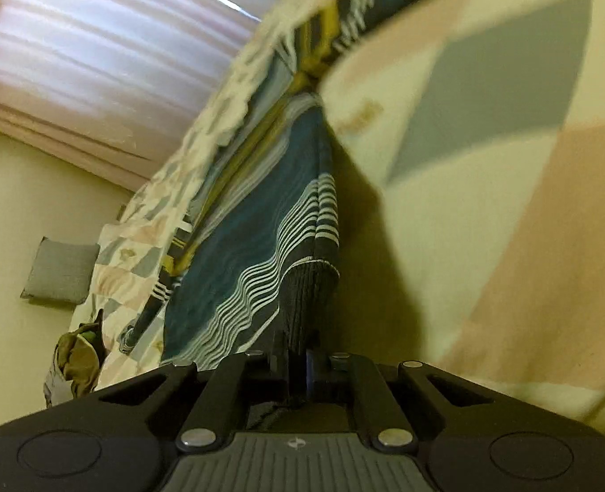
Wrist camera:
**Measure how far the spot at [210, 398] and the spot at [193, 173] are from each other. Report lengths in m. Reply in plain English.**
The Euclidean distance from the spot at [210, 398] to the spot at [193, 173] measures 1.0 metres.

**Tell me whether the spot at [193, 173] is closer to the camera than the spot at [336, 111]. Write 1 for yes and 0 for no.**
0

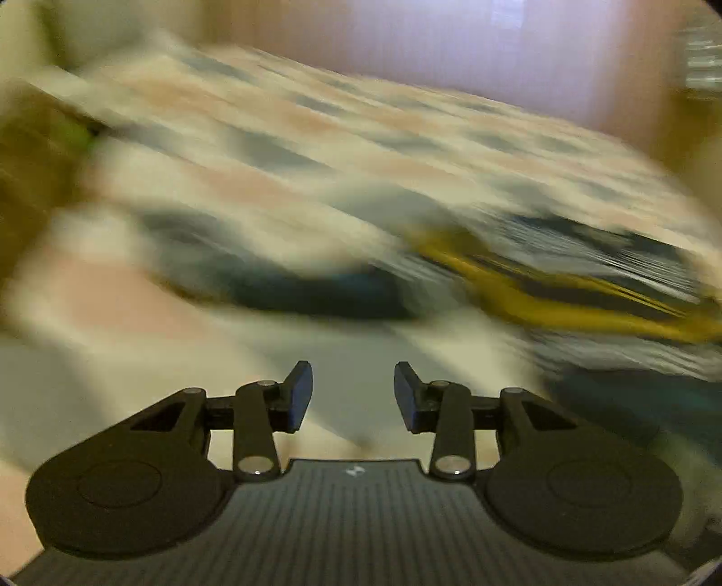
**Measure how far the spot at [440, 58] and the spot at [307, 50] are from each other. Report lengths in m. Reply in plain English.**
The Euclidean distance from the spot at [440, 58] to the spot at [307, 50] measures 0.7 metres.

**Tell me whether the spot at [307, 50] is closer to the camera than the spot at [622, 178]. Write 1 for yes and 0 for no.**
0

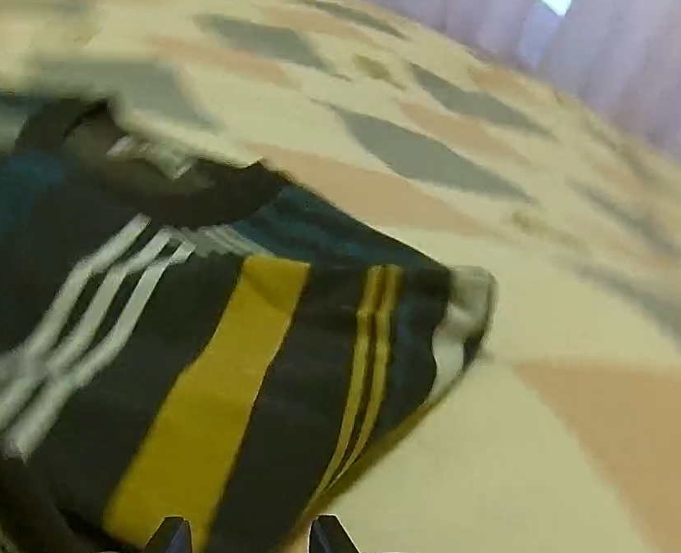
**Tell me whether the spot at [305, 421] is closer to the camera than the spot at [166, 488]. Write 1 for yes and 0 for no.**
0

